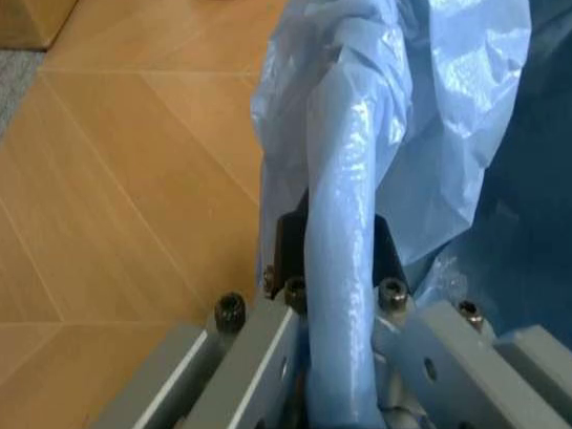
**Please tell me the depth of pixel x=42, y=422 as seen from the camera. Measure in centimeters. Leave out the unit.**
40.2

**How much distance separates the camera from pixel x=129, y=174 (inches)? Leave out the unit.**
22.1

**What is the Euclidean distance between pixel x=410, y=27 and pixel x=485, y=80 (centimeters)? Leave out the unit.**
3.5

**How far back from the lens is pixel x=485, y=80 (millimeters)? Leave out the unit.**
123

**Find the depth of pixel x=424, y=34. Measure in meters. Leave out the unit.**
0.112

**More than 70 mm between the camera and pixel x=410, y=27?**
yep

